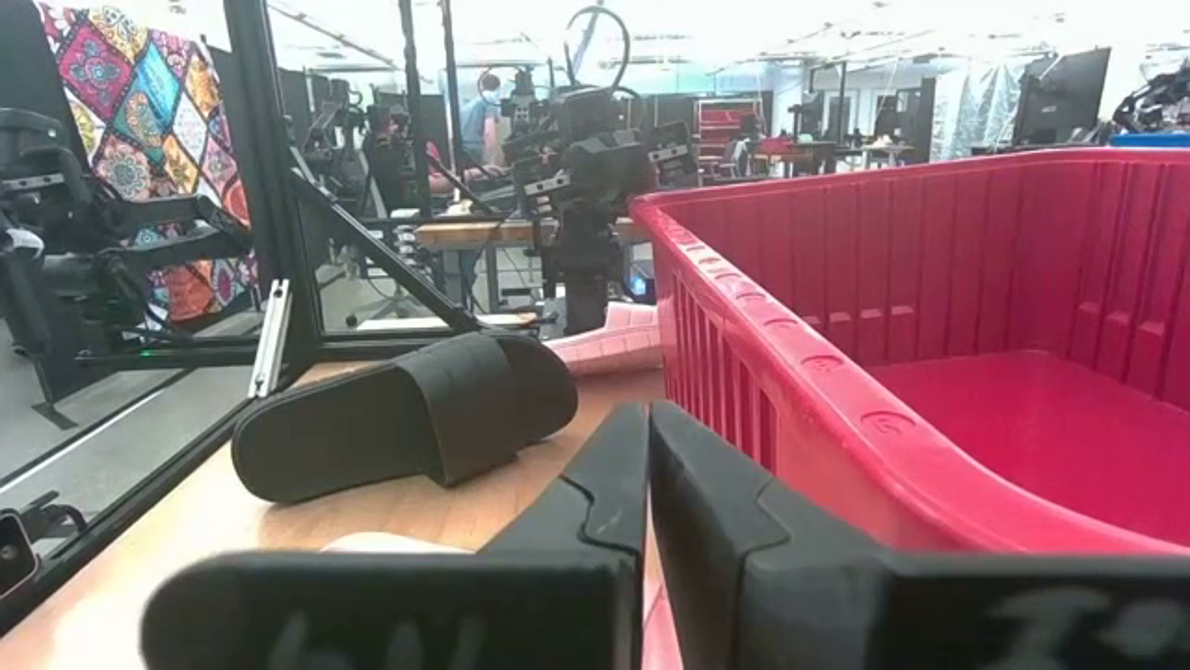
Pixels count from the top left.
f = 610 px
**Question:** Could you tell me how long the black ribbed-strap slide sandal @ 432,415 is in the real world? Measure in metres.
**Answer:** 0.262 metres, roughly.

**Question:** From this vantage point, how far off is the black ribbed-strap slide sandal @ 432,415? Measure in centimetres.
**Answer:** Roughly 44.6 centimetres.

